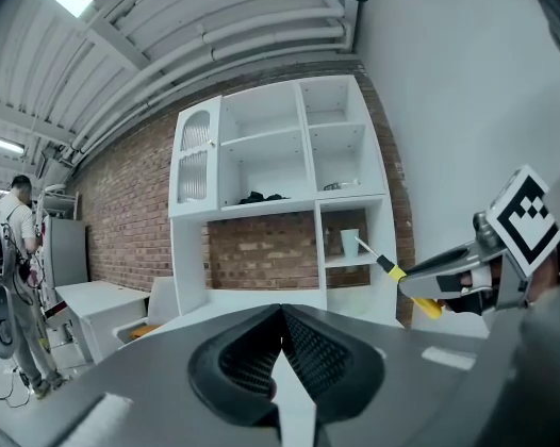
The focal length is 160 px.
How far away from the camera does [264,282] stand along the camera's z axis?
0.945 meters

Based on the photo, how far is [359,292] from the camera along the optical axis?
73.0cm

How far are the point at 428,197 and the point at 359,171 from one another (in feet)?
1.315

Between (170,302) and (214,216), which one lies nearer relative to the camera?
(214,216)

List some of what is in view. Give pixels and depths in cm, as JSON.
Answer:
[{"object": "screwdriver", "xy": [398, 275], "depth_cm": 17.6}]

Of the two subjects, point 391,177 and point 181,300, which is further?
point 391,177

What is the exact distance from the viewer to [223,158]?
742mm

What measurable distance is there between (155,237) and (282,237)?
41.66 inches

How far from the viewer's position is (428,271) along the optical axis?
0.444 feet

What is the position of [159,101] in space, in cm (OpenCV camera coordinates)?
(-133.6, -135.4, 129.3)

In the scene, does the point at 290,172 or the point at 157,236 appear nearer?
the point at 290,172

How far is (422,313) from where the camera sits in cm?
68.1

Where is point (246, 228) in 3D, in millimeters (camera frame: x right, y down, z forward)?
(-209, 29, 990)

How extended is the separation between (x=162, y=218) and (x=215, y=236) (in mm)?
550

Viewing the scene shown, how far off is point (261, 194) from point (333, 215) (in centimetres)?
42.5

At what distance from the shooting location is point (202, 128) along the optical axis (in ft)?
2.436

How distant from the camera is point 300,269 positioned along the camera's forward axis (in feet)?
2.988

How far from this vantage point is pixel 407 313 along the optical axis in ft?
2.525
